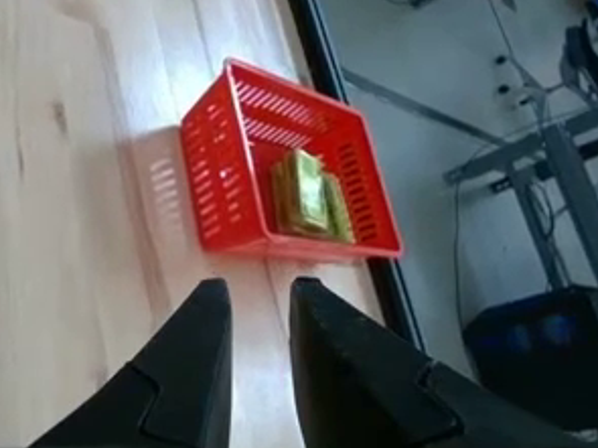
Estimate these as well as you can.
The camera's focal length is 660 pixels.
(1) Is the point at (485,292) further back in the scene than the point at (155,288)? True or false?
Solution: true
(2) Quick one: depth of the point at (268,359)? Round it. Use a full sentence.
Solution: The estimated depth of the point at (268,359) from the camera is 40 centimeters.
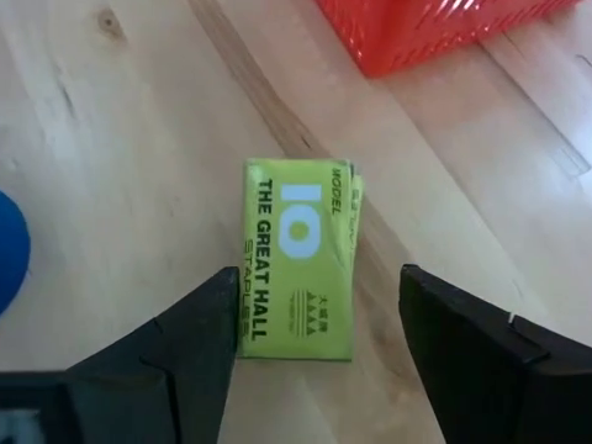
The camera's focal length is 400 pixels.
(3) Is the point at (215,387) further back in the scene than the point at (569,275)? True or false?
Solution: false
(4) Quick one: depth of the point at (105,158)? Round it. Use a full sentence.
Solution: The estimated depth of the point at (105,158) from the camera is 15 centimeters.
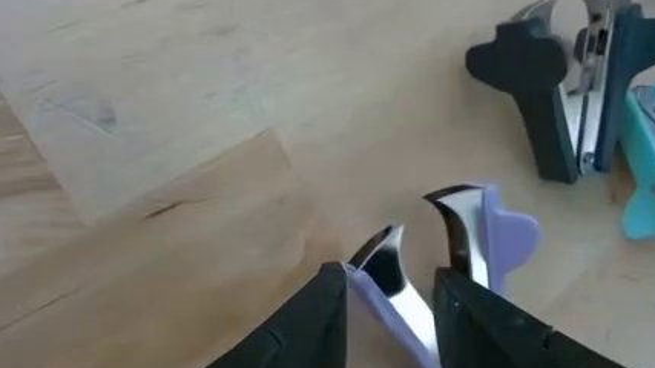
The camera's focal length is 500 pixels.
(5) Is the point at (167,316) further back in the scene than the point at (444,138)? True or false?
Solution: false
(6) Quick one: depth of the point at (266,51)? Round it. Use a full sentence.
Solution: The estimated depth of the point at (266,51) from the camera is 13 centimeters.
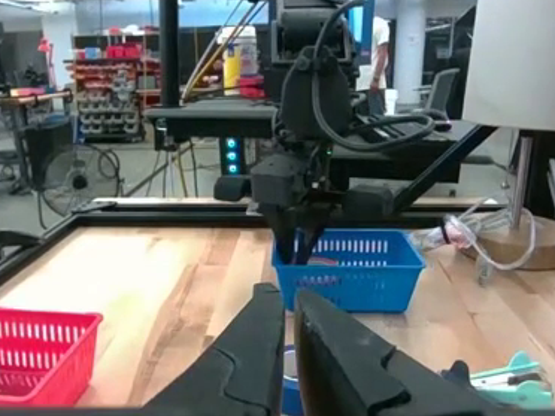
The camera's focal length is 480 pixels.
(7) Is the point at (317,181) further back in the scene than the point at (154,215)? True or false?
Solution: false
(8) Quick one: depth of the point at (75,215)? Round it. Use a full sentence.
Solution: The estimated depth of the point at (75,215) from the camera is 79 centimeters.
